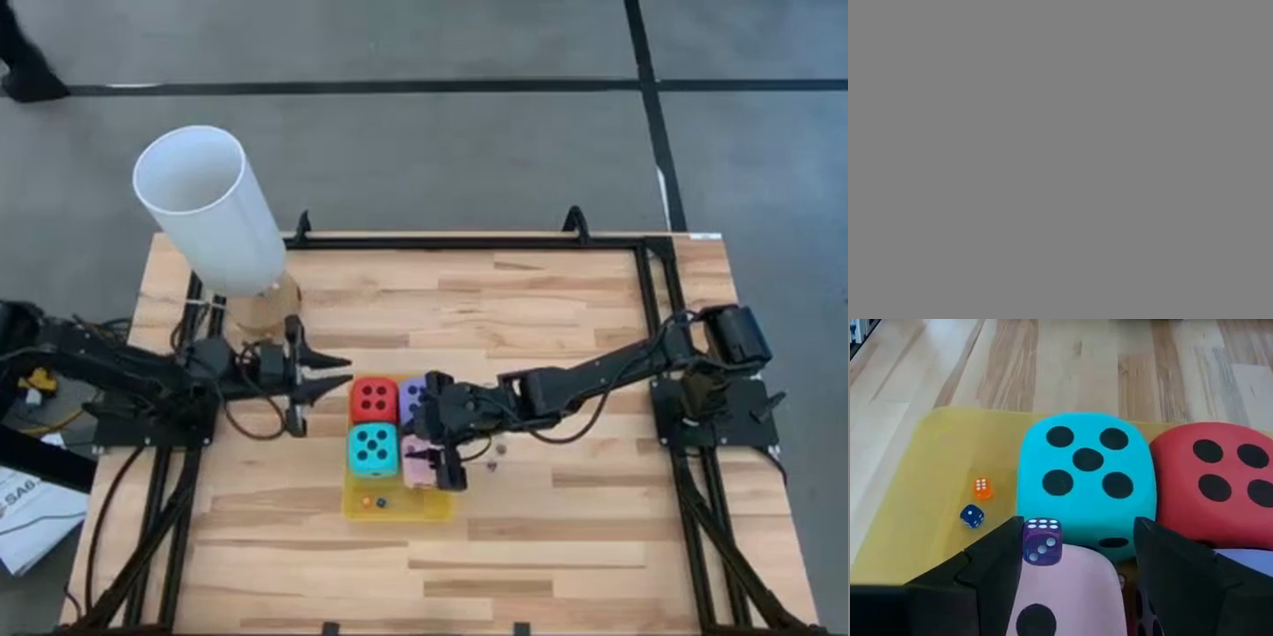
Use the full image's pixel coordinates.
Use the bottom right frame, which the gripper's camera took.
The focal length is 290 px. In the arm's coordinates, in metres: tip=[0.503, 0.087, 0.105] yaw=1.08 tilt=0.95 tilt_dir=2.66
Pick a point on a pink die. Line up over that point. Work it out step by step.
Pink die: at (1060, 596)
Where the gripper would land: (1075, 556)
Gap right in the picture ≈ -0.007 m
Gap up in the picture ≈ -0.019 m
Picture right, in the arm's axes = (cos(yaw), sin(yaw)) = (cos(1.08), sin(1.08)) = (0.471, 0.882)
Picture up, in the arm's axes = (-sin(yaw), cos(yaw)) = (-0.882, 0.471)
Move = gap right × picture right + gap up × picture up = -0.007 × (0.471, 0.882) + (-0.019) × (-0.882, 0.471) = (0.013, -0.015) m
Goal = tip + move = (0.503, 0.087) + (0.013, -0.015) = (0.516, 0.072) m
Distance to move = √(0.013² + (-0.015)²) = 0.01985 m
Lined up before the move (within 0.02 m)? 0.01985 < 0.02, so yes
